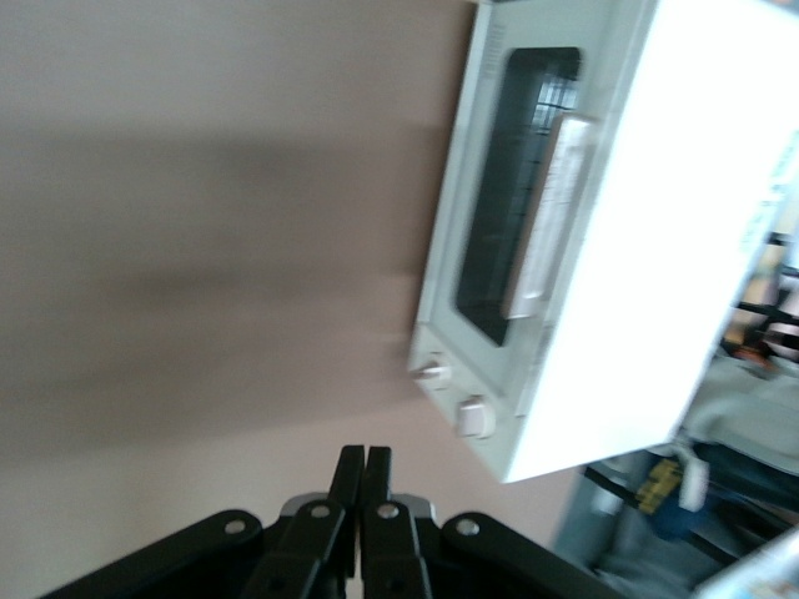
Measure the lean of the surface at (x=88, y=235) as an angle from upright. 90 degrees.
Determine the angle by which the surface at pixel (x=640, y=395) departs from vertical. 88 degrees.
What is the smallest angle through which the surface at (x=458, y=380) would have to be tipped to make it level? 89 degrees.
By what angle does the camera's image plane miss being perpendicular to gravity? 36 degrees.
